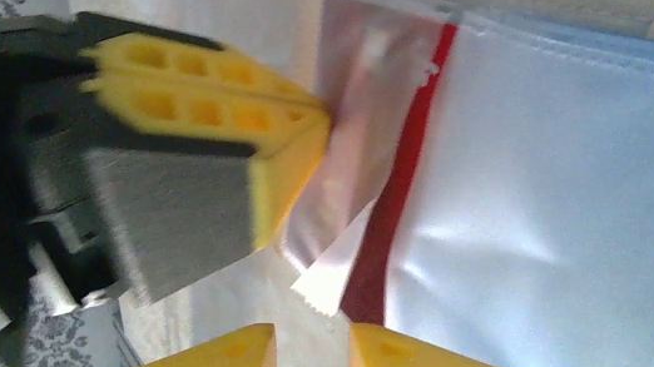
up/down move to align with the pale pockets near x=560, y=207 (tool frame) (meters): 0.023 up
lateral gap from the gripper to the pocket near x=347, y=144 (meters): 0.011 to the right
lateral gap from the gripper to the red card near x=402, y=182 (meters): 0.024 to the right
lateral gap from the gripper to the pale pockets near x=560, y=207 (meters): 0.049 to the right
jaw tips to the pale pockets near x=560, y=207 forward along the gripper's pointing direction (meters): 0.014
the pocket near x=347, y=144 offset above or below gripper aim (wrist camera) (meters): 0.013 up
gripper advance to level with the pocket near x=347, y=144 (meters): 0.066
